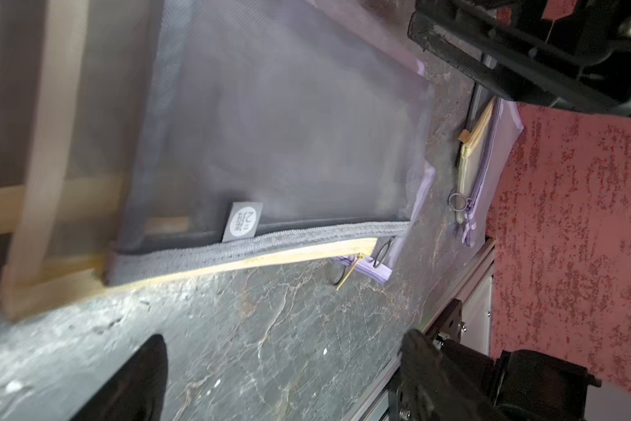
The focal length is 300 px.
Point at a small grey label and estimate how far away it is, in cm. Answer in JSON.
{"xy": [241, 222], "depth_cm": 16.3}
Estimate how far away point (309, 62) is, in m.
0.173
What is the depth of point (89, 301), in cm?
12.4
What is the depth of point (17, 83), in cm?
10.3
